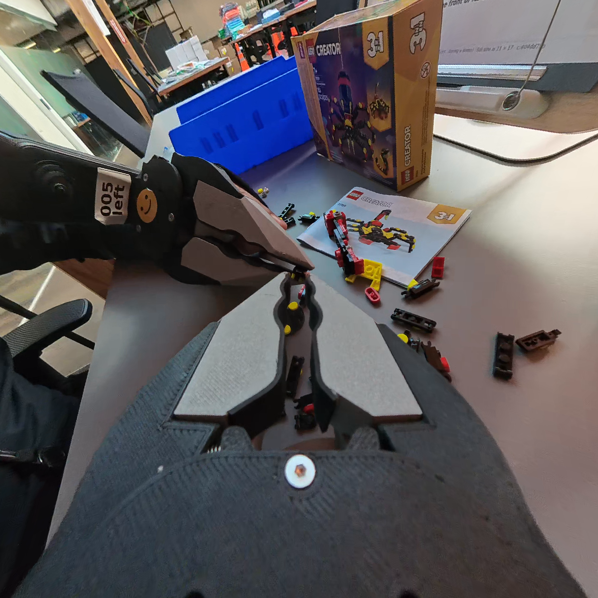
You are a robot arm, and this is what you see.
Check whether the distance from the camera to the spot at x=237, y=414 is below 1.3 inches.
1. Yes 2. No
2
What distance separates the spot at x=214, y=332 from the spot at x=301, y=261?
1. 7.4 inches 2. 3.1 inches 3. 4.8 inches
2
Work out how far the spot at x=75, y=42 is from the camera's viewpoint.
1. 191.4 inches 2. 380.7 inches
1
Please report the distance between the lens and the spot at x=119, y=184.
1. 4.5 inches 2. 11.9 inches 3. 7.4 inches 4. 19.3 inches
3
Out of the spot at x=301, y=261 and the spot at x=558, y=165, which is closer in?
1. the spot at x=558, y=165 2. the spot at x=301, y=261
2
